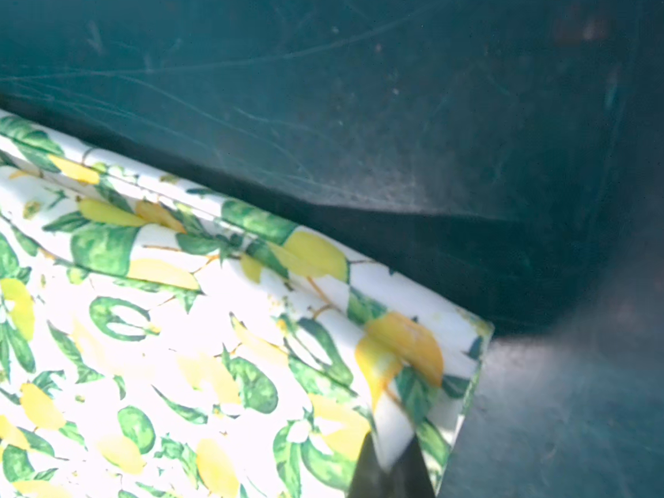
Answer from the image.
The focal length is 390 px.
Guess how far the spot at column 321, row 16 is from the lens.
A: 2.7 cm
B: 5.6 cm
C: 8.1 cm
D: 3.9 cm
C
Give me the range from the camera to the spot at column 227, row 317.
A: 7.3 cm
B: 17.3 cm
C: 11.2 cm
C
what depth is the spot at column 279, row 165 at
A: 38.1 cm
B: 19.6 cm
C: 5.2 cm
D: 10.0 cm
D
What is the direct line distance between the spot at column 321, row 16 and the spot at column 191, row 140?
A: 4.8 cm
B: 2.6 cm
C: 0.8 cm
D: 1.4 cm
A
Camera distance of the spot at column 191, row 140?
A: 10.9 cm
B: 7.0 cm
A
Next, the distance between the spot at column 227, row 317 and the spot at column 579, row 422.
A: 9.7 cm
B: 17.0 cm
A
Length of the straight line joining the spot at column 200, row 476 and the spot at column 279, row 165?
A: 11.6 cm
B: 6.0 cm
A
